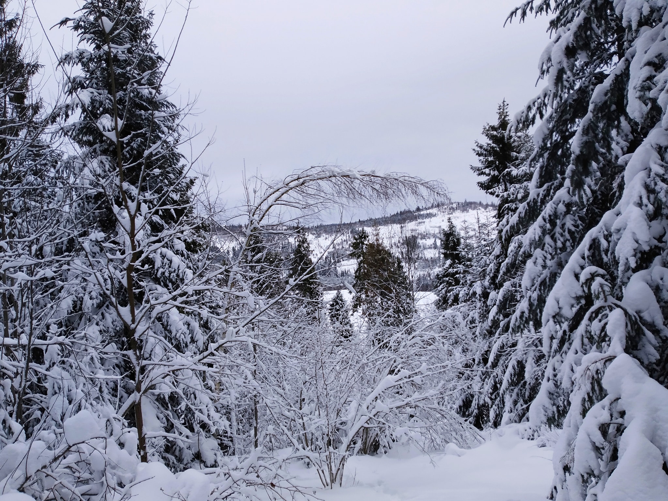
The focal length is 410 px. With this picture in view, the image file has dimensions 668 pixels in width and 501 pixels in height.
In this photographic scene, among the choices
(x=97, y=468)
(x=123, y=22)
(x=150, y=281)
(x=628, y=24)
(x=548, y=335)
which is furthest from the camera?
(x=150, y=281)

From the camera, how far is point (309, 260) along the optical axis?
22.1ft

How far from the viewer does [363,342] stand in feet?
28.9

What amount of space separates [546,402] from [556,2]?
4.18 meters

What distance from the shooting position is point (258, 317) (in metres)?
4.44

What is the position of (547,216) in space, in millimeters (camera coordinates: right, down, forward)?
(2061, -329, 3934)

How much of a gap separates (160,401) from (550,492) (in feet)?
18.7

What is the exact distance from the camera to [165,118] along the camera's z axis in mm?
4520

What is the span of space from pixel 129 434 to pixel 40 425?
1.83 ft

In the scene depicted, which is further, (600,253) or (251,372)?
(251,372)

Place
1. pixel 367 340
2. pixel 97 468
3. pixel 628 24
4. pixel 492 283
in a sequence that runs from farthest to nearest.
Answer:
pixel 492 283, pixel 367 340, pixel 628 24, pixel 97 468

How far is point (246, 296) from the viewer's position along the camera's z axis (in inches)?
152

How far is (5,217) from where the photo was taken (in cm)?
430

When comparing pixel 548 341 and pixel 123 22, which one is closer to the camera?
pixel 548 341

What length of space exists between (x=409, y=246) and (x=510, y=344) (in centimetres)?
781

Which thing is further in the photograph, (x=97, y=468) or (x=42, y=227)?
(x=42, y=227)

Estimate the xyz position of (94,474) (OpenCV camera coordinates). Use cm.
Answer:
(-152, 142, 259)

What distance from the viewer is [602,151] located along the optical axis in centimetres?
378

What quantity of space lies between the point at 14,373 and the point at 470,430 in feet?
23.6

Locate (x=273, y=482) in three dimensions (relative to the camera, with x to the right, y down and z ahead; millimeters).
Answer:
(-517, 1982, 3490)

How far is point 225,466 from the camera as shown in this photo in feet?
10.8

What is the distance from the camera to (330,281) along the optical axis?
5449 millimetres

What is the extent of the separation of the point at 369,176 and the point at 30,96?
4521mm
